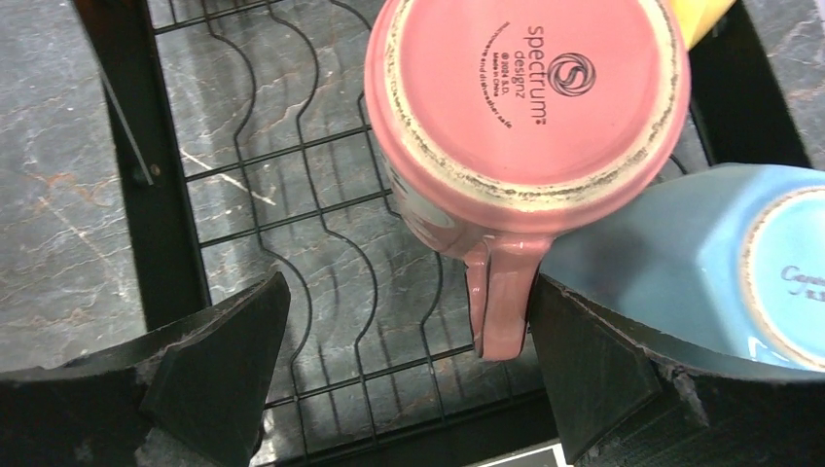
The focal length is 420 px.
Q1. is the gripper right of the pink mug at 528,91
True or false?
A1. false

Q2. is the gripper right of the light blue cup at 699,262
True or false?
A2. false

